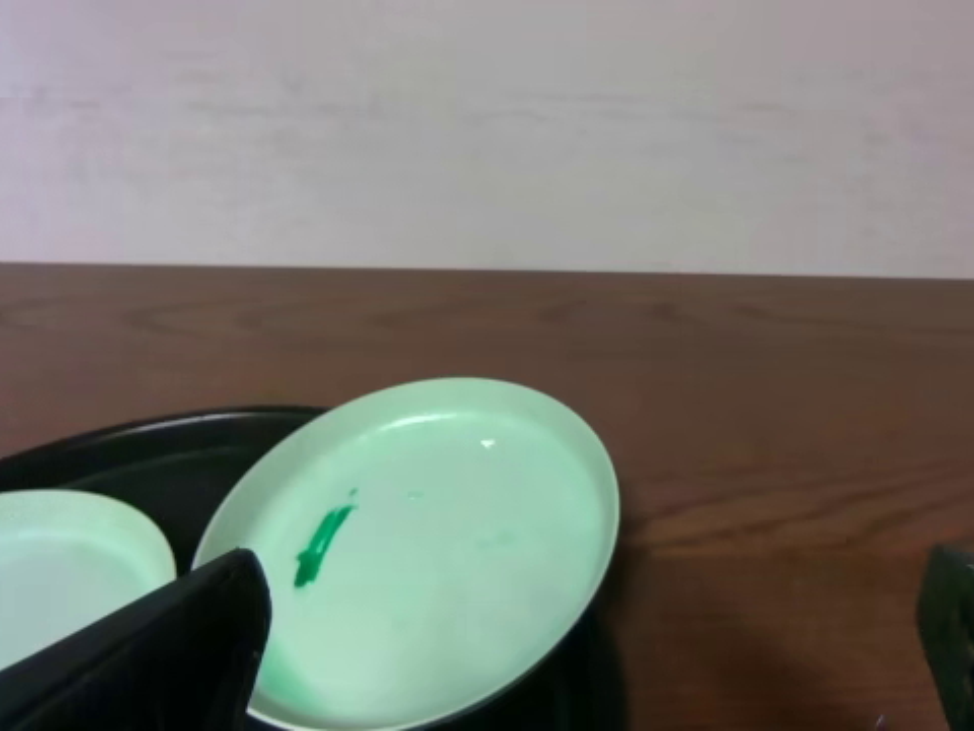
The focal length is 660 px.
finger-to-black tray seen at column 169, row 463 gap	13 inches.
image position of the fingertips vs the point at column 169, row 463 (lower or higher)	Lower.
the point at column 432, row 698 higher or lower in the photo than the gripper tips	Lower.
